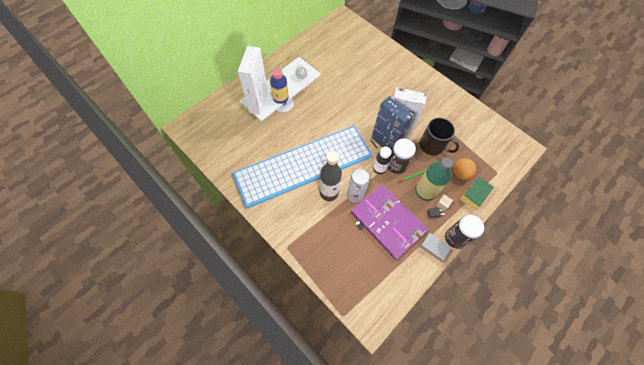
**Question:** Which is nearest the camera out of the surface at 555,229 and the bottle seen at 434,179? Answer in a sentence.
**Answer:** I'd say the bottle seen at 434,179.

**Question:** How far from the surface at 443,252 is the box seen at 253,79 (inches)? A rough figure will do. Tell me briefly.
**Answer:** ~28 inches

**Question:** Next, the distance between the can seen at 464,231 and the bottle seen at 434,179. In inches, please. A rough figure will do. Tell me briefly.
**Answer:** Approximately 6 inches.

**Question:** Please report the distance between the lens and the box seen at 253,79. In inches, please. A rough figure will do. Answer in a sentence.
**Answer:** I'd estimate 37 inches.

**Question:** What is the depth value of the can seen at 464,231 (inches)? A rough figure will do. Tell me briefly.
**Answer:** About 35 inches.

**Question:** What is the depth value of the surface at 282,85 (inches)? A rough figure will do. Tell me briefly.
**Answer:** About 40 inches from the camera.

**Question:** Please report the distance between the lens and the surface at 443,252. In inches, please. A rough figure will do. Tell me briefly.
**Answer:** Depth: 38 inches.

